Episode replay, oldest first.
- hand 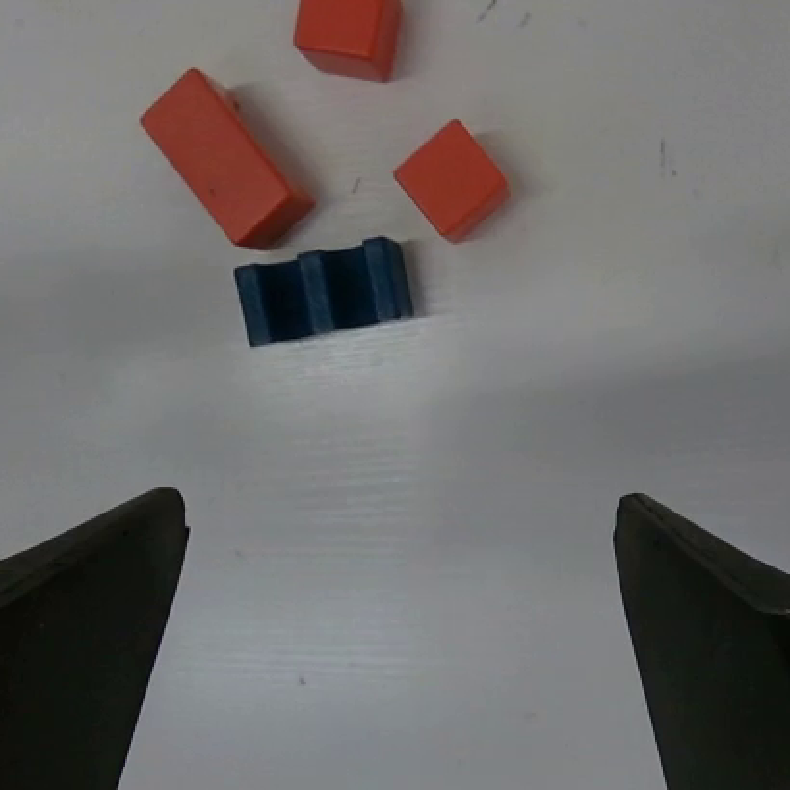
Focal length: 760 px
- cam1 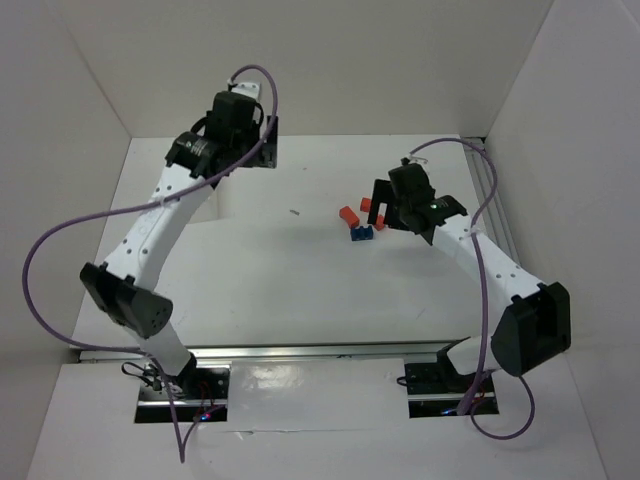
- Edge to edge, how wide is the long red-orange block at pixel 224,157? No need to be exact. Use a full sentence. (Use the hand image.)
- To grasp the long red-orange block at pixel 224,157, the gripper must open about 30 mm.
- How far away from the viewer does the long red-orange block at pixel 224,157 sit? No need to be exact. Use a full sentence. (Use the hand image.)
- The distance between the camera and the long red-orange block at pixel 224,157 comes out to 272 mm.
